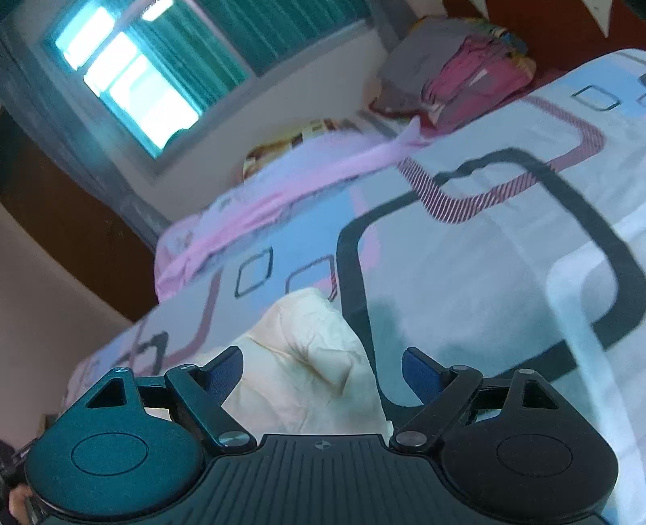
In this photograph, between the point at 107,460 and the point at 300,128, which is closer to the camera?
the point at 107,460

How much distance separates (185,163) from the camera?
1526 millimetres

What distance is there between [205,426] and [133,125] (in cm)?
195.6

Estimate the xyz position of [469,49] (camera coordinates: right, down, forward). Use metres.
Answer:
(0.509, -0.805, 0.737)

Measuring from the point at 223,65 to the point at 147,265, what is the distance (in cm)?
141.4

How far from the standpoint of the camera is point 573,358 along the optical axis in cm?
13.5

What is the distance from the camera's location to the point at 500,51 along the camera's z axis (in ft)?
2.28

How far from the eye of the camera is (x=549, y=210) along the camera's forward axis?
203 mm

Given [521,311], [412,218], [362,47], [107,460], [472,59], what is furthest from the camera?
[362,47]

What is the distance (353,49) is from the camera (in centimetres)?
123.6

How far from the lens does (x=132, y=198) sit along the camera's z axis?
4.980ft

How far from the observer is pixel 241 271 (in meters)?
0.42

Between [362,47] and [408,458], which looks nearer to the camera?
[408,458]

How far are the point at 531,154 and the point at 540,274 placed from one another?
0.16 meters

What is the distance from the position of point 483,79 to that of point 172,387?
3.695 ft

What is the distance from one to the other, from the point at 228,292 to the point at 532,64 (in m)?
1.23

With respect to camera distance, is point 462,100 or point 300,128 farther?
point 300,128

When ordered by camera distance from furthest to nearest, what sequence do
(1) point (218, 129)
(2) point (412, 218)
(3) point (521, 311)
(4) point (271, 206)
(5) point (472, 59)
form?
(1) point (218, 129) → (5) point (472, 59) → (4) point (271, 206) → (2) point (412, 218) → (3) point (521, 311)

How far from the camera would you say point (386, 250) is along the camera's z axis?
28.8cm

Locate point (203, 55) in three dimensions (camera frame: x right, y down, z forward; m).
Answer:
(-0.652, -1.200, 1.195)

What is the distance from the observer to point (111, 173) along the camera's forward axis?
138.6 centimetres

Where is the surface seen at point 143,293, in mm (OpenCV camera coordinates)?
(-1406, 121, 2037)
